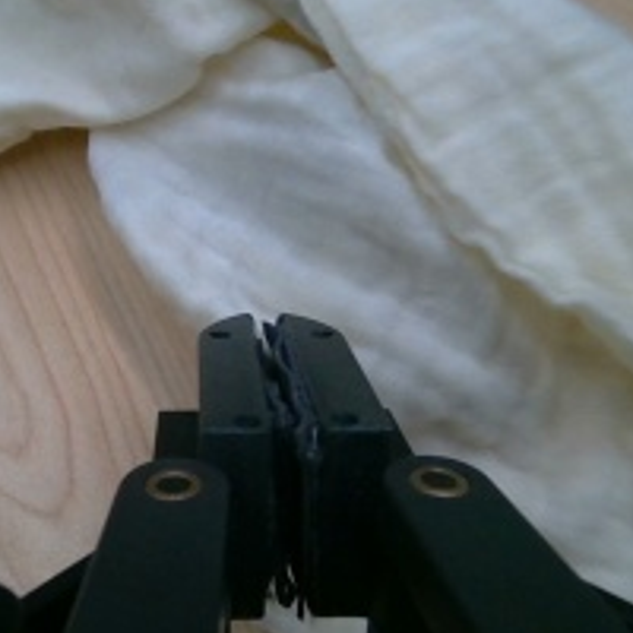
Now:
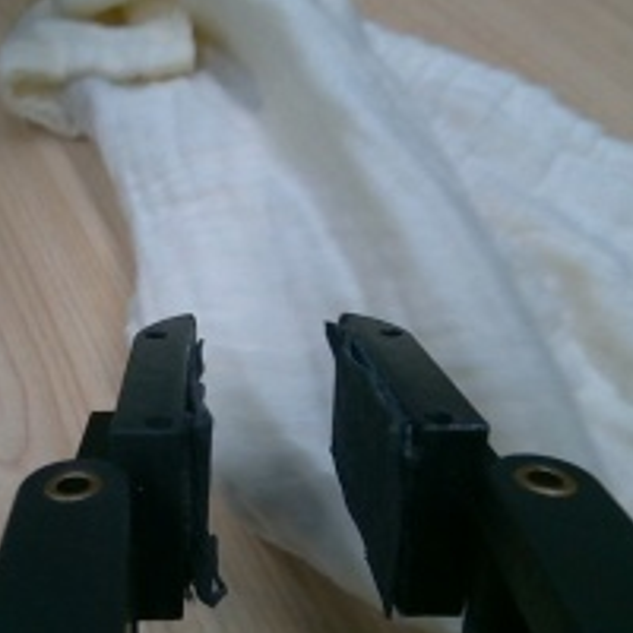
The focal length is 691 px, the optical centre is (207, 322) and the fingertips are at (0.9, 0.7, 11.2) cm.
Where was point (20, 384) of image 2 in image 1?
[61, 408]
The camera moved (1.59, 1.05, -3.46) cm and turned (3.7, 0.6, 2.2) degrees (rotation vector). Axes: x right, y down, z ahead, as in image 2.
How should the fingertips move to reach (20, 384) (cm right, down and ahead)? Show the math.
In image 1: (61, 408)
Lens distortion: small
With the camera's turn undone = (61, 408) rotated by (-3.7, -0.6, -2.2) degrees = (56, 460)
Disparity in y = 460 - 384 = 76 px
Pixels from centre = 460 - 322 = 138 px
Depth = (focal length · move down - pixels from centre · move ahead) / disparity = (691 · 1.05 - 138 · (-3.46)) / 76 = (725.55 - (-477.48)) / 76 = 1203.03 / 76 = 15.8 cm
Right of the camera = (x - centre x) · depth / focal length = (20 - 207) · 15.8 / 691 = -4.3 cm
Down from the camera = (y - centre y) · depth / focal length = (384 - 322) · 15.8 / 691 = 1.4 cm
From the fingertips = (right, down, depth) - fingertips = (-4.3, 1.4, 15.8) - (0.9, 0.7, 11.2) = (-5.2, 0.7, 4.6) cm
Would closing now pinch that exact spot? no
